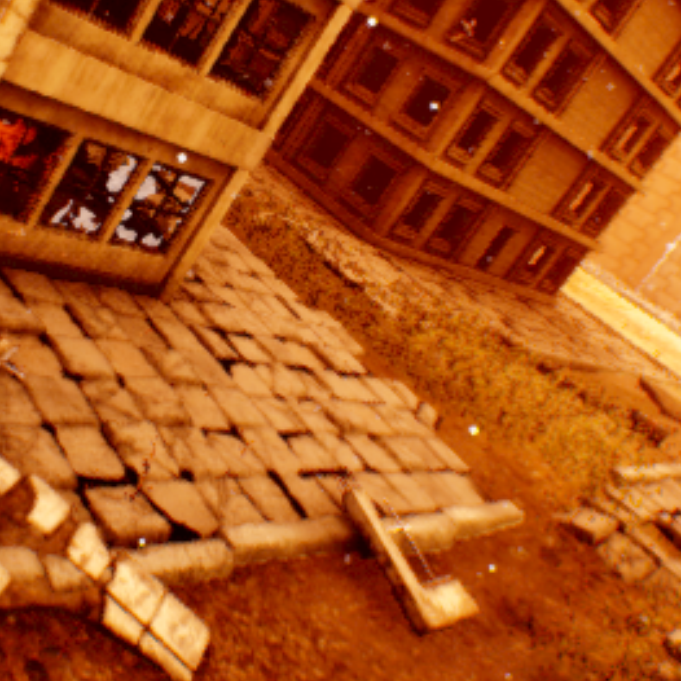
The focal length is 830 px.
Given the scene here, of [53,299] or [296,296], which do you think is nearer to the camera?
[53,299]

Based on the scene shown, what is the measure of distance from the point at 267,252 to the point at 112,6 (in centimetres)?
748

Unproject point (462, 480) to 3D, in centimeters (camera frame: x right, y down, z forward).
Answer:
(192, 224, 1546)

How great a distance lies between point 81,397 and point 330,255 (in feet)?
45.2

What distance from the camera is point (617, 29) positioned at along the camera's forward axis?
29.0 meters

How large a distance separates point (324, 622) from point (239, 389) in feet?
13.4

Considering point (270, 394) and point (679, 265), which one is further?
point (679, 265)

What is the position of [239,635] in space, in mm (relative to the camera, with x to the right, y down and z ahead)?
(-1047, 2756, 8503)

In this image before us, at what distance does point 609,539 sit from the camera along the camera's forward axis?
15917mm

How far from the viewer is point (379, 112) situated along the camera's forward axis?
28103 mm

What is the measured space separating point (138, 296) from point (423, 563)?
5812 millimetres

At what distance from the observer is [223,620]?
8528 mm

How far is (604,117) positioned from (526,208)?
15.2 ft

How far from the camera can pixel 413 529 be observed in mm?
12241

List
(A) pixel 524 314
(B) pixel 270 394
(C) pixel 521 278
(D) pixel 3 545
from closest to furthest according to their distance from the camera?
1. (D) pixel 3 545
2. (B) pixel 270 394
3. (A) pixel 524 314
4. (C) pixel 521 278

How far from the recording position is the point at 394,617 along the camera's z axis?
34.9 ft

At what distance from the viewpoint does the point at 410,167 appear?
27308 mm

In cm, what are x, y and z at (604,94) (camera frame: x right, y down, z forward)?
(949, -926, 3173)

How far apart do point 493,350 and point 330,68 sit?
43.6 ft

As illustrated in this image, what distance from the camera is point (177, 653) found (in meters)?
7.58

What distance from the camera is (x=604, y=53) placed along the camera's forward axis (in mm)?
29290

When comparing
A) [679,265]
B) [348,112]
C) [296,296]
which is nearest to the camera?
[296,296]

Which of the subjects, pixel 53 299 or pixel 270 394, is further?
pixel 270 394
